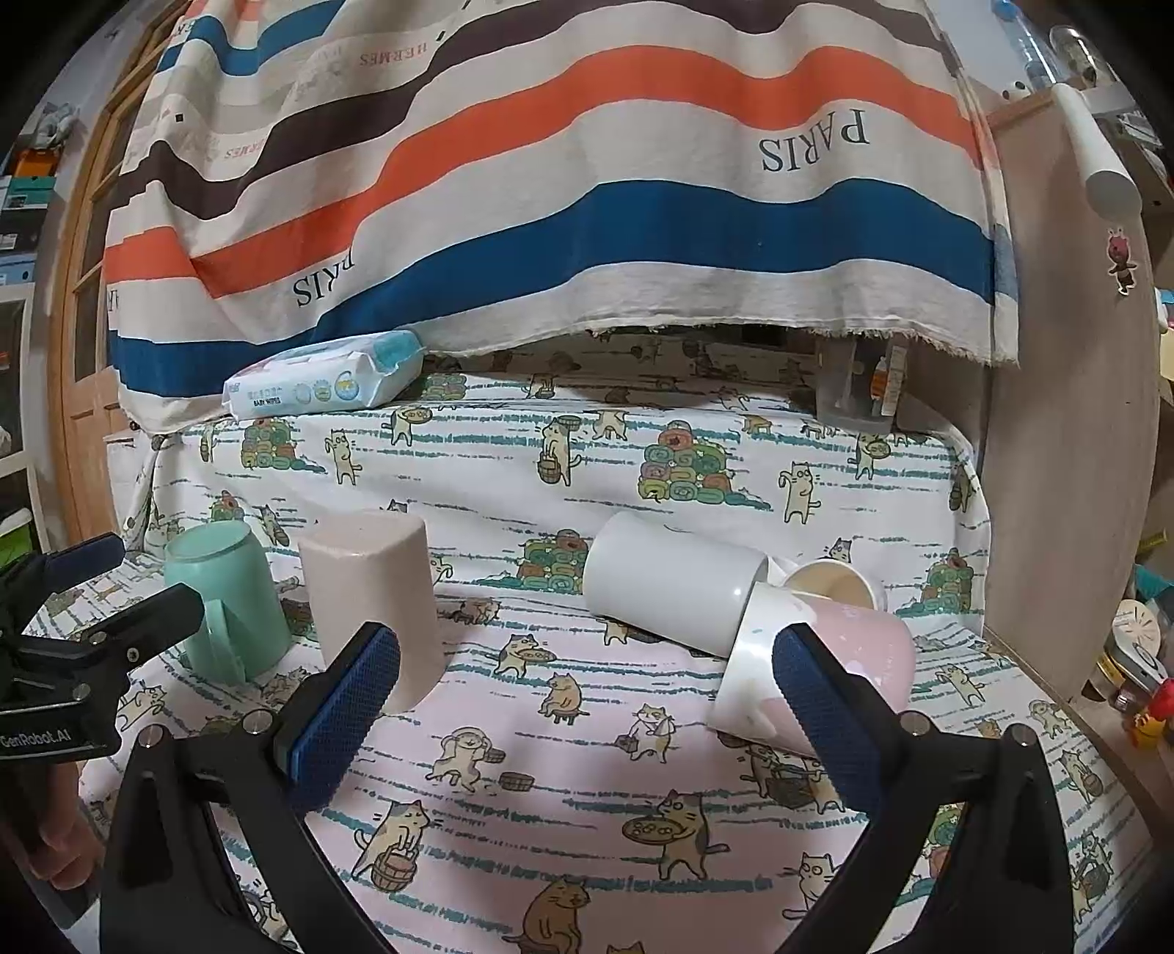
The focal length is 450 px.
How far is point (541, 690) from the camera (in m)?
0.256
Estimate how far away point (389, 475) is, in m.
0.362
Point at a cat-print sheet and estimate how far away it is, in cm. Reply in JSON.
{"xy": [560, 803], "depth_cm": 17.5}
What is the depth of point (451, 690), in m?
0.249
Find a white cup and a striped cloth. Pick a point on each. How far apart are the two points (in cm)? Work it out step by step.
White cup: pixel (674, 584), depth ≈ 28.1 cm
Striped cloth: pixel (478, 173), depth ≈ 31.9 cm
Difference in the image plane ≈ 37.6 cm
Depth difference = 31.9 − 28.1 = 3.8 cm
Total distance = √(difference in the image plane² + depth difference²) = √(37.6² + 3.8²) = 37.8 cm
